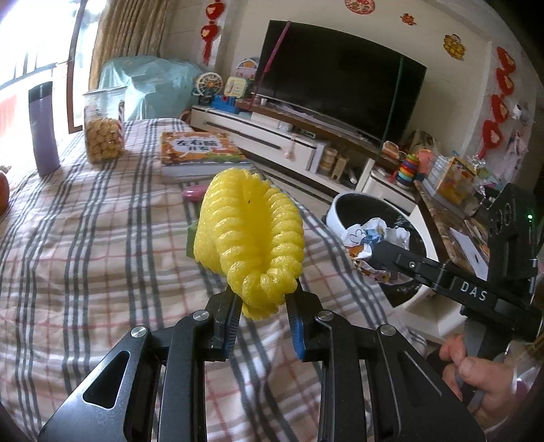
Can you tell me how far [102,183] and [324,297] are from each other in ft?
1.22

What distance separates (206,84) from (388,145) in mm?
1569

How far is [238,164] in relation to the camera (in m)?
0.36

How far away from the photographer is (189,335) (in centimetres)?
6.6

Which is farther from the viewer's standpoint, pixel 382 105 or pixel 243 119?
pixel 243 119

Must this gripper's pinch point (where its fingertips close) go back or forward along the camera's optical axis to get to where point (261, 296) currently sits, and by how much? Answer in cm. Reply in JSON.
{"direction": "back", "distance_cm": 4.8}

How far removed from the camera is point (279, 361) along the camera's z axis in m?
0.15

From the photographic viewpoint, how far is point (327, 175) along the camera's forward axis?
1.43m

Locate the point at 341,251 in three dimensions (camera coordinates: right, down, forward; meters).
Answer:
(0.100, 0.034, 0.249)

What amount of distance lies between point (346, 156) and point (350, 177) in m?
0.16

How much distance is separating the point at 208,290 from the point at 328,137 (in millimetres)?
1347

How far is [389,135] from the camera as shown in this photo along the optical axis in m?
1.16

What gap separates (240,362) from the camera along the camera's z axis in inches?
5.78

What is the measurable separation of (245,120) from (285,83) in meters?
0.44

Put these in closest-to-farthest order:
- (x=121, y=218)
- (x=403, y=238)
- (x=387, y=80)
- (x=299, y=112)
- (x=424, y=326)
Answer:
(x=403, y=238) < (x=121, y=218) < (x=424, y=326) < (x=387, y=80) < (x=299, y=112)

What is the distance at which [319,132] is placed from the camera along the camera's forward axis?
128.5cm

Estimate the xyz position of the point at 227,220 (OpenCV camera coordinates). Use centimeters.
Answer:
(-1.6, -0.2, 9.7)

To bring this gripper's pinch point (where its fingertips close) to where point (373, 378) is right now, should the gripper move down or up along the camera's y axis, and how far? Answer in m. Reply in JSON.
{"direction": "down", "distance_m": 0.020}

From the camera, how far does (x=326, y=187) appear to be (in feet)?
4.74

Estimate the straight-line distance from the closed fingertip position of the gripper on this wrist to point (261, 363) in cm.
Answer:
7.9

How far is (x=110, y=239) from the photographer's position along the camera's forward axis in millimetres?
199

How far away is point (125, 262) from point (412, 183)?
1493 millimetres

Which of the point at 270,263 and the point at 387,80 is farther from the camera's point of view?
the point at 387,80

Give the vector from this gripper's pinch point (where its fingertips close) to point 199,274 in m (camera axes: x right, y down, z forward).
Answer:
(-0.063, 0.017, 0.072)

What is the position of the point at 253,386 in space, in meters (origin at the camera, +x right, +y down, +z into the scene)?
(-0.006, 0.127, 0.128)

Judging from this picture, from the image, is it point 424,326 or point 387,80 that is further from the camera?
point 387,80

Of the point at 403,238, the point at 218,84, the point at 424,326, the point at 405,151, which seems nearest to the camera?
the point at 403,238
